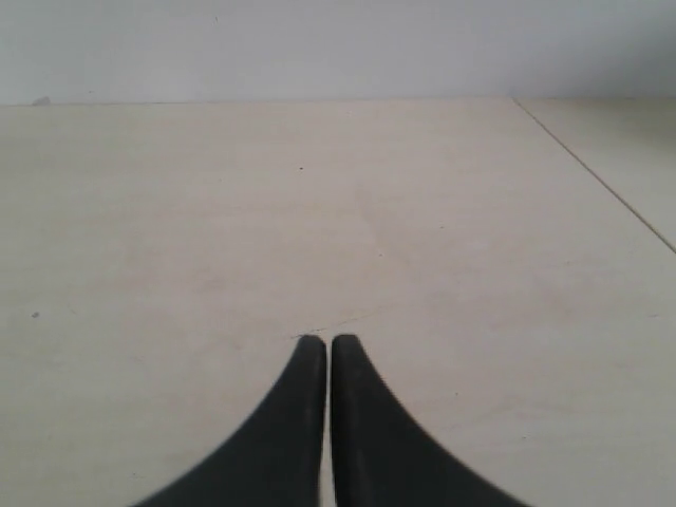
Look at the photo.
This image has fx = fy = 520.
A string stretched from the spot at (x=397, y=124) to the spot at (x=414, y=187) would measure six inches.
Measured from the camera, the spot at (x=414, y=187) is twenty inches away.
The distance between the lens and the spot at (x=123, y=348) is thirteen inches.
